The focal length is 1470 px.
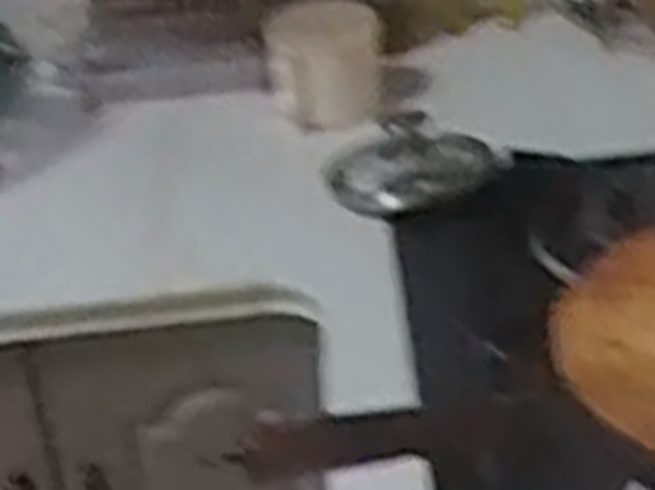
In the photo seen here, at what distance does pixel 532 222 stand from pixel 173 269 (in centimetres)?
51.0

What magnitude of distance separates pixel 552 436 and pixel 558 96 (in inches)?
27.18

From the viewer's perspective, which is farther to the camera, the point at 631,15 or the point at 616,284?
the point at 631,15

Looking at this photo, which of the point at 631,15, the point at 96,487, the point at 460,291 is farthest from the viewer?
the point at 631,15

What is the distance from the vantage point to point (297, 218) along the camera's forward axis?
1.698 metres

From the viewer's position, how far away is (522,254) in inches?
50.83

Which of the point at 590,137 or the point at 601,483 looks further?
the point at 590,137

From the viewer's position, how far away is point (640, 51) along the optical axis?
5.162ft

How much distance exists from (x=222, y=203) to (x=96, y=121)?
196 mm

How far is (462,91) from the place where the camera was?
1621 mm

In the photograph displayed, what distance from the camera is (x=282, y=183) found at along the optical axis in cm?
166.0

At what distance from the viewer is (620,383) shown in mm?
812

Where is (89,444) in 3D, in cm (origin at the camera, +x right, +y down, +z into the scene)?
(-21.9, 18.3, 138.6)

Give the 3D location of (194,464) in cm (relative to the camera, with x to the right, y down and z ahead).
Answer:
(-12.7, 21.0, 142.8)

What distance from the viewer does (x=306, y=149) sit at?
1.634 metres

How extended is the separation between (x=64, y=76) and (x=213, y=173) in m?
0.201

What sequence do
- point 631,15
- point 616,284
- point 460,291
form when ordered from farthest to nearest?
point 631,15
point 460,291
point 616,284

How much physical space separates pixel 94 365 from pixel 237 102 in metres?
0.370

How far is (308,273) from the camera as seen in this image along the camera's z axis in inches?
68.40

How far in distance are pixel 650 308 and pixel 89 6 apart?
891mm

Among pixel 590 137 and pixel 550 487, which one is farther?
pixel 590 137

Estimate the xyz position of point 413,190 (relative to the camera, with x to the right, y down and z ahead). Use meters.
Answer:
(0.082, -0.052, 1.398)

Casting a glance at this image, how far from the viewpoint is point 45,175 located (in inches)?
59.61
